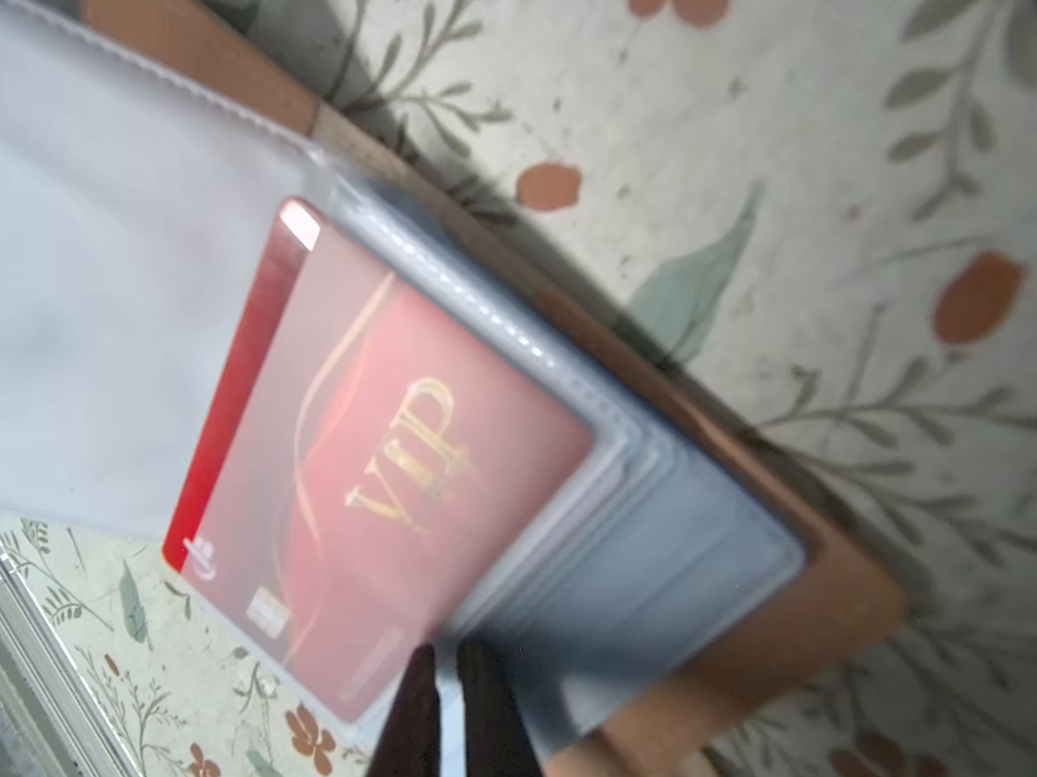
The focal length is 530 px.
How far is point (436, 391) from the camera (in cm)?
7.8
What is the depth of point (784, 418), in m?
0.068
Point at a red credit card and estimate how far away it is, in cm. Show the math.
Location: (385, 453)
Opposite edges: (220, 380), (477, 582)
Apparent span = √((477 - 220)² + (582 - 380)²) = 327 px
Physical span ≈ 5.6 cm
Distance from the camera = focal length · physical span / apparent span = 530 · 5.6 / 327 = 9.1 cm
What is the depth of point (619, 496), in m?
0.071
